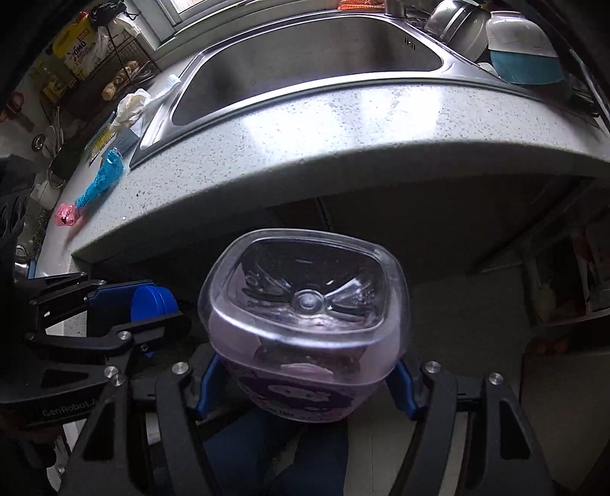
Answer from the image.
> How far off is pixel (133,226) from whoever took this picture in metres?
0.185
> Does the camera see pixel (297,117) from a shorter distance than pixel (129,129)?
yes
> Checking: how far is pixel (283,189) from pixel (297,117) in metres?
0.062
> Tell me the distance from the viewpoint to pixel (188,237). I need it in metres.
0.242
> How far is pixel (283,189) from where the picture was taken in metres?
0.169
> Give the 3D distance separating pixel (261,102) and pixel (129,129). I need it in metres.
0.212
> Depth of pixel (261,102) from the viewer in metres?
0.177
